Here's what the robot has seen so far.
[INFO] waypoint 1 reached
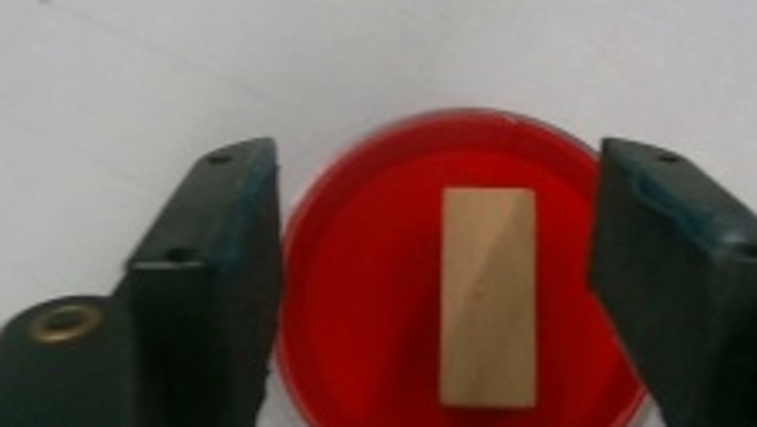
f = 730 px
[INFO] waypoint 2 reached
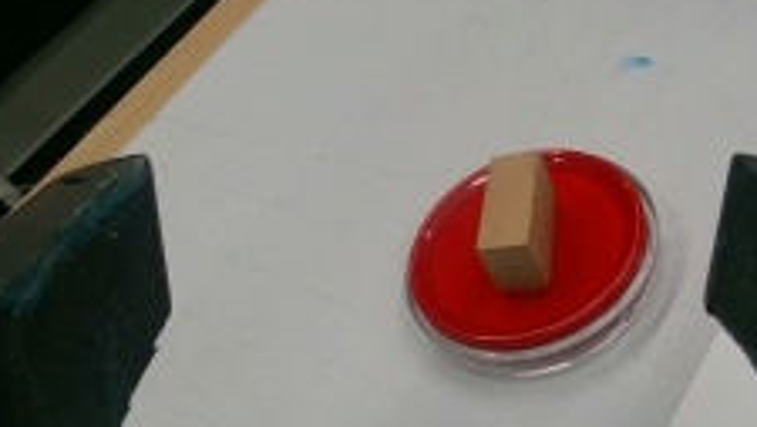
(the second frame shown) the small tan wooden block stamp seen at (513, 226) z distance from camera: 20.0 cm.
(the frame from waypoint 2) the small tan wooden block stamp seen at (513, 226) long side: 3.9 cm.
